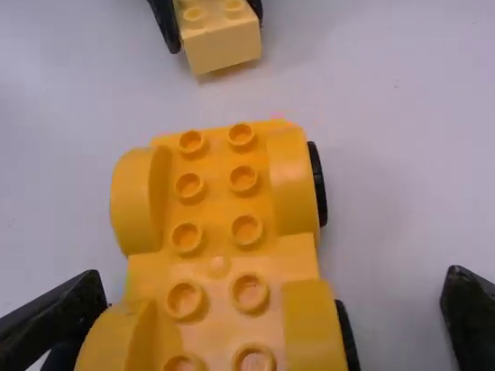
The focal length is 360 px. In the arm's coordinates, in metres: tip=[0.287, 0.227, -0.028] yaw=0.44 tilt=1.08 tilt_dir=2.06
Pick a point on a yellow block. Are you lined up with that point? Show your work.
Yellow block: at (219, 24)
Going straight down, the gripper lands at: (274, 288)
Gap right in the image ≈ -0.019 m
Gap up in the image ≈ 0.102 m
Image right, in the arm's axes = (cos(yaw), sin(yaw)) = (cos(0.44), sin(0.44)) = (0.905, 0.426)
Image up, in the arm's axes = (-sin(yaw), cos(yaw)) = (-0.426, 0.905)
Move = gap right × image right + gap up × image up = -0.019 × (0.905, 0.426) + 0.102 × (-0.426, 0.905) = (-0.061, 0.084) m
New position = tip + move = (0.287, 0.227) + (-0.061, 0.084) = (0.226, 0.311) m
Length of the move = √((-0.061)² + 0.084²) = 0.104 m
Lined up (within 0.02 m)? 0.104 ≥ 0.02, so no
